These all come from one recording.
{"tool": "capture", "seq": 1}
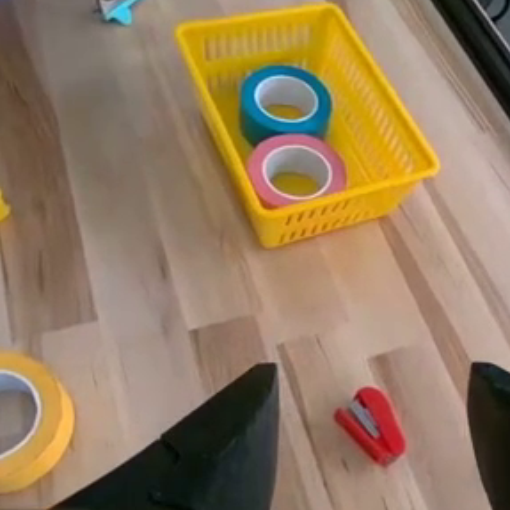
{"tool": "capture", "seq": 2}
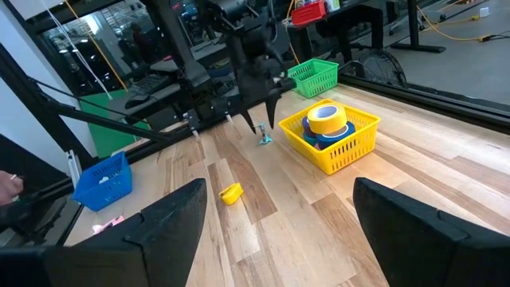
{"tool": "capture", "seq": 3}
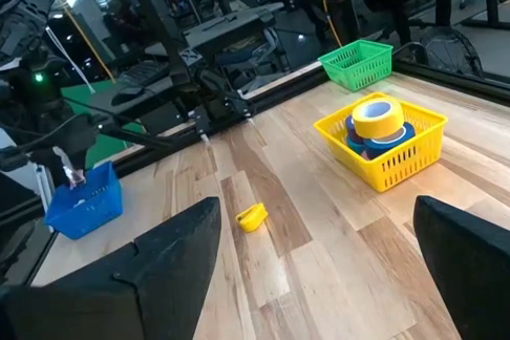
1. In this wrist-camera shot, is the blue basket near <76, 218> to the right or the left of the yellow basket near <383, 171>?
left
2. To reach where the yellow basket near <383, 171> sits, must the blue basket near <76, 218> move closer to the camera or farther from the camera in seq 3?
closer
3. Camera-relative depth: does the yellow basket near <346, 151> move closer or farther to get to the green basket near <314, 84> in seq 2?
farther
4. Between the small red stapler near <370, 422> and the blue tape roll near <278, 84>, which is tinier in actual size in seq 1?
small red stapler
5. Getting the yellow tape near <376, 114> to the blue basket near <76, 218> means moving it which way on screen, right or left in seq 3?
left
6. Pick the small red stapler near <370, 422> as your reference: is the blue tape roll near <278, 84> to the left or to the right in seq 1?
left
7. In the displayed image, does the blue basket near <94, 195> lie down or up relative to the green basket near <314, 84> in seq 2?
down
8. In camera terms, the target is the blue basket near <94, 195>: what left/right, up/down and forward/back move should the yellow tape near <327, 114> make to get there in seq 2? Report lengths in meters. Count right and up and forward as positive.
(-0.477, -0.160, 0.139)
